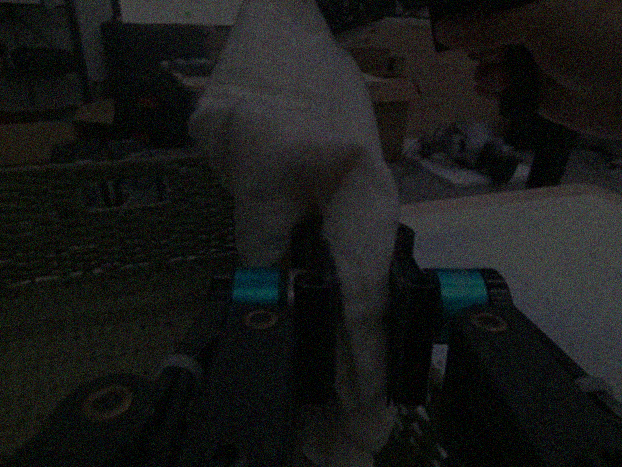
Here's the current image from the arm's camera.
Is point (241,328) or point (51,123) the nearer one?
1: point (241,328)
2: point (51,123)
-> 1
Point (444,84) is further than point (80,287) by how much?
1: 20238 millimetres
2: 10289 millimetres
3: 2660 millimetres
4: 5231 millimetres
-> 3
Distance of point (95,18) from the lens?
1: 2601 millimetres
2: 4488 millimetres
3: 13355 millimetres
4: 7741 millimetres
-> 1
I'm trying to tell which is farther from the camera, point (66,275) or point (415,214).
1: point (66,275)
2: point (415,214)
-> 2
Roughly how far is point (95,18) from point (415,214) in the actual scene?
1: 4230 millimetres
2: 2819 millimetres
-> 2
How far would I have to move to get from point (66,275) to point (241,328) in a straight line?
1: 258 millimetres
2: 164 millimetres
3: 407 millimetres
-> 3
